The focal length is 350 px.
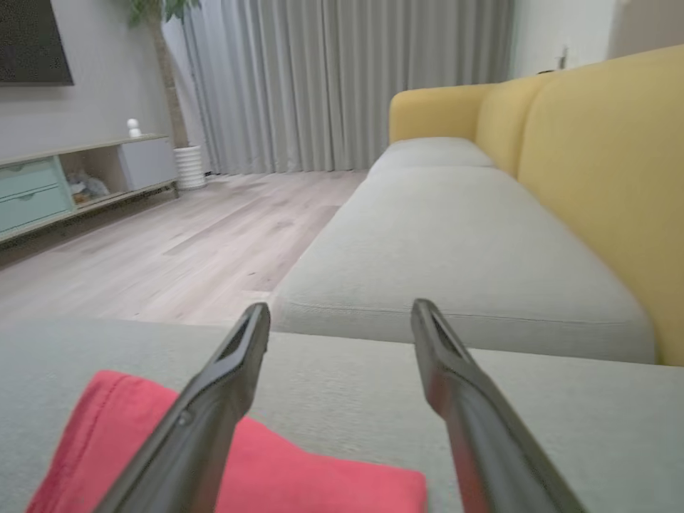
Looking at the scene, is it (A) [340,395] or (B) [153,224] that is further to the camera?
(B) [153,224]

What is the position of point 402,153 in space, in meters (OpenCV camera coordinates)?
(0.309, -0.520, 1.835)

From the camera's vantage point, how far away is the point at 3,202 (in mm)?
1622

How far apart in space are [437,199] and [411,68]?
8.991 feet

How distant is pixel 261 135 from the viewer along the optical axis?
3641 millimetres

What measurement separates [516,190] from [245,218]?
5.332ft

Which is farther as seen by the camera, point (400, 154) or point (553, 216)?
point (400, 154)

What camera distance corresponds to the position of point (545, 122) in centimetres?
107.4

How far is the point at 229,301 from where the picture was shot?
1218 millimetres

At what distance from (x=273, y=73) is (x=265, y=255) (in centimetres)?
250.0

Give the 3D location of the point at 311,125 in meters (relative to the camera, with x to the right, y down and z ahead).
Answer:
(-0.295, -1.271, 3.515)

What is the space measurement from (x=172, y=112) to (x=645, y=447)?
3.466 metres

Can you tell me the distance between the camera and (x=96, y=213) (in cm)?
259.0

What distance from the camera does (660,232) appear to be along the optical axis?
19.47 inches

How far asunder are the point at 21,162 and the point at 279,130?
226.8 centimetres

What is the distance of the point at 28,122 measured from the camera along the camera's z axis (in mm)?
2016

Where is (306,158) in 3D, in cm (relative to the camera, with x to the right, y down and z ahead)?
(-36.5, -98.7, 364.3)

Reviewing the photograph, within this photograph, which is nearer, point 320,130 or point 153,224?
point 153,224

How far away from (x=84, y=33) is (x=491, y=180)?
2.836 meters

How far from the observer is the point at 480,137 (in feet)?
7.170

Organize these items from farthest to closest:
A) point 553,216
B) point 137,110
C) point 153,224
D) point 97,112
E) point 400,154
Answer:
point 137,110, point 97,112, point 153,224, point 400,154, point 553,216

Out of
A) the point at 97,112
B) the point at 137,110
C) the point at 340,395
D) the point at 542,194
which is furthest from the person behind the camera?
the point at 137,110

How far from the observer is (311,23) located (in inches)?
125.84
